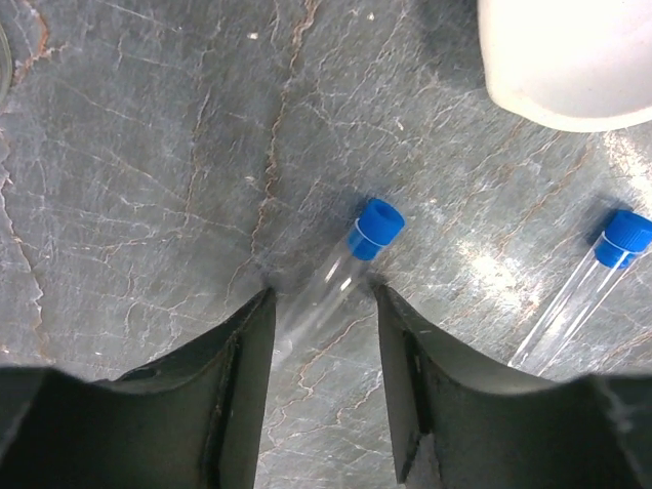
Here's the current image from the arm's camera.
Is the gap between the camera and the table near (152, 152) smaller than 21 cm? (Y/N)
Y

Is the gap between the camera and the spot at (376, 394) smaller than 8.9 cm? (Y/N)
N

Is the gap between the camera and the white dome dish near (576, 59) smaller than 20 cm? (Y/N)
Y

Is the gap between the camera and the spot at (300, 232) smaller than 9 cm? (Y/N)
N

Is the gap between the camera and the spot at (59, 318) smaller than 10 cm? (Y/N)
N

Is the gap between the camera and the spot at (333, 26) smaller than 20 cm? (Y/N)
Y

